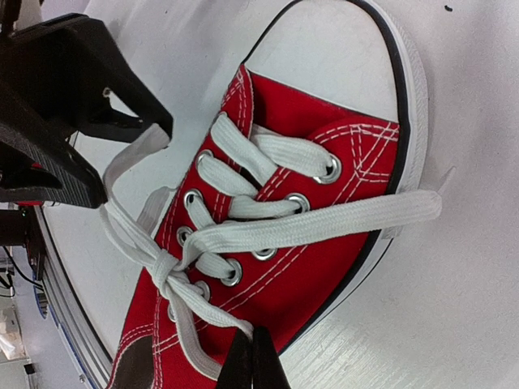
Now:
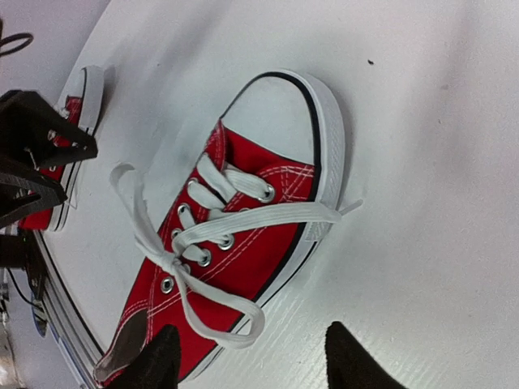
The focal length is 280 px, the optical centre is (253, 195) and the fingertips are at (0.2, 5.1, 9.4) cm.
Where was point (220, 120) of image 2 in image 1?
[244, 64]
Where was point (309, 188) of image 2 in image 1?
[393, 159]
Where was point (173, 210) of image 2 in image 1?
[178, 199]
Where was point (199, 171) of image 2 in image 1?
[215, 139]
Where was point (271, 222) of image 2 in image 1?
[339, 221]
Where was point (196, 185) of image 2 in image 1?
[211, 160]
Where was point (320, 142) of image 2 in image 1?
[406, 86]
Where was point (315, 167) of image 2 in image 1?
[400, 126]
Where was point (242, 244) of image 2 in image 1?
[292, 251]
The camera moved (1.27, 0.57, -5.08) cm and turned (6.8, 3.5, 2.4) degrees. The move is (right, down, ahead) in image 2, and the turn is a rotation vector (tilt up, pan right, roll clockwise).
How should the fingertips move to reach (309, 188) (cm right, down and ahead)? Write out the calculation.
In image 1: (393, 159)
Lens distortion: too large to triangulate
Estimated depth ≈ 13.7 cm
Right of the camera = (x - centre x) · depth / focal length = (309 - 253) · 13.7 / 280 = 2.7 cm
Down from the camera = (y - centre y) · depth / focal length = (188 - 195) · 13.7 / 280 = -0.3 cm
Offset = (right, down, depth) - fingertips = (2.7, -0.3, 13.7) - (0.2, 5.1, 9.4) = (2.5, -5.4, 4.3) cm
Between the fingers? no
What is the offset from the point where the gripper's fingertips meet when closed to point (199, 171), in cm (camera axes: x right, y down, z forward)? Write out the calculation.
In image 1: (215, 139)
Lens distortion: small
Corrected for the turn = (215, 139) rotated by (-6.8, -3.5, -2.4) degrees = (197, 174)
Parallax in y = 174 - 171 = 3 px, too small to triangulate
Estimated depth ≈ 15.8 cm
Right of the camera = (x - centre x) · depth / focal length = (199 - 253) · 15.8 / 280 = -3.0 cm
Down from the camera = (y - centre y) · depth / focal length = (171 - 195) · 15.8 / 280 = -1.4 cm
Offset = (right, down, depth) - fingertips = (-3.0, -1.4, 15.8) - (0.2, 5.1, 9.4) = (-3.2, -6.5, 6.4) cm
Between the fingers? no
